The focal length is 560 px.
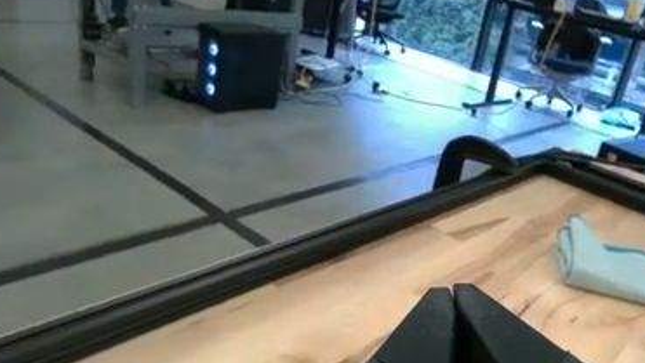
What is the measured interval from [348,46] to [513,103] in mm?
1468

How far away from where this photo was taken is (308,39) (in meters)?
4.53

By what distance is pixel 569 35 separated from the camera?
4058 millimetres

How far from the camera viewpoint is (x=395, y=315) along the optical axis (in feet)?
1.37

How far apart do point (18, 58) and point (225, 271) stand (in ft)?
12.77

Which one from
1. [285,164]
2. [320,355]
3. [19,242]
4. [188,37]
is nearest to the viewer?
[320,355]

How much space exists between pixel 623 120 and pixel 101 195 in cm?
348.9

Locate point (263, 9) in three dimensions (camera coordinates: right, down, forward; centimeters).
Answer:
(-35.3, -106.8, 364.8)

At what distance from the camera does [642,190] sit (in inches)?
29.12

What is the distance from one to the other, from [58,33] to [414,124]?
2718 mm

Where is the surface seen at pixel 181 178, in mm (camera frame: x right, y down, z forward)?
(-590, -10, 2506)

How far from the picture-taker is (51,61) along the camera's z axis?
381.3 centimetres

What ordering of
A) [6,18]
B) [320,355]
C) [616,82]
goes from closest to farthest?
1. [320,355]
2. [616,82]
3. [6,18]

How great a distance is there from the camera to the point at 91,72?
11.764 feet

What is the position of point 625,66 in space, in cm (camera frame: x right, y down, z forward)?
(229.5, -87.7, 405.3)

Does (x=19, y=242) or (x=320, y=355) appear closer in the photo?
(x=320, y=355)

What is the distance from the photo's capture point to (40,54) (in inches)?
153.56

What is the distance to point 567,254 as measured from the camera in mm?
509

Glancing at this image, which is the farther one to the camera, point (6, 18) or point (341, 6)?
point (6, 18)

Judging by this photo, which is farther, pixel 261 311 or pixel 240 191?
pixel 240 191

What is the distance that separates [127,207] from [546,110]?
348.9cm

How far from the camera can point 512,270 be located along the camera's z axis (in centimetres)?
50.5

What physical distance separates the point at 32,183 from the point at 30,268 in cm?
60.1
